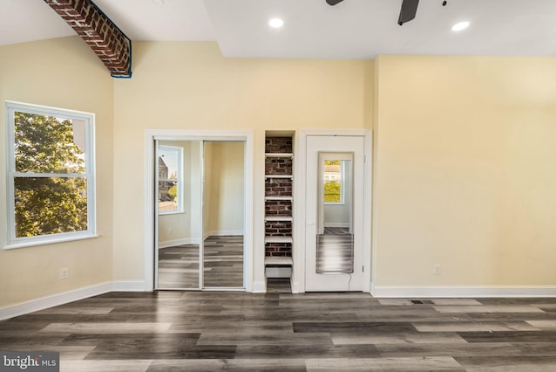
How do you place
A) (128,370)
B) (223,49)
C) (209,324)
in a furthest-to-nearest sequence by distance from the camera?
(223,49) > (209,324) > (128,370)

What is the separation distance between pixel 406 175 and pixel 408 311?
62.9 inches

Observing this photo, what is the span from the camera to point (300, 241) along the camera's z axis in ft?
11.2

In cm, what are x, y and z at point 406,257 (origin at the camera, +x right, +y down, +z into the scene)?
(164, 91, 331)

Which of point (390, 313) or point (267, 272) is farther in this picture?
point (267, 272)

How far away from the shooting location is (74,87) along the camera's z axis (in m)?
3.15

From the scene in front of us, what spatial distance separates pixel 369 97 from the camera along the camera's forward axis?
135 inches

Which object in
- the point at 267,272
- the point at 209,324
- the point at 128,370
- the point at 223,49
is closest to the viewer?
the point at 128,370

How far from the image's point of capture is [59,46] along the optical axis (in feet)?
9.97

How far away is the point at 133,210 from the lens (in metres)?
3.45

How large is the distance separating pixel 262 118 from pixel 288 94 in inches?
17.9

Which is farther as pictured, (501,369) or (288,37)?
(288,37)

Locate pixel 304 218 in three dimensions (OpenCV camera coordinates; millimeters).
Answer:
(351, 432, 3423)

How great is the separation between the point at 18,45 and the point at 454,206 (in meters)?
5.38

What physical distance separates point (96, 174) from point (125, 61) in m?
1.47

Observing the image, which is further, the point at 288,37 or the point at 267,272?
the point at 267,272

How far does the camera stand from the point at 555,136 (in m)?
3.31

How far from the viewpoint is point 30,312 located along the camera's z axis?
2865 millimetres

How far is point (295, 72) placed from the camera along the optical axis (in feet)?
11.2

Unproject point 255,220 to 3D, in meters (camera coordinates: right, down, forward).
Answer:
(-0.30, 0.46, 3.44)

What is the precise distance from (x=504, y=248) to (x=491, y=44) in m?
2.50

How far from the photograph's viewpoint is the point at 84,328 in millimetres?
2574

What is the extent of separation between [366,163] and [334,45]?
150 cm
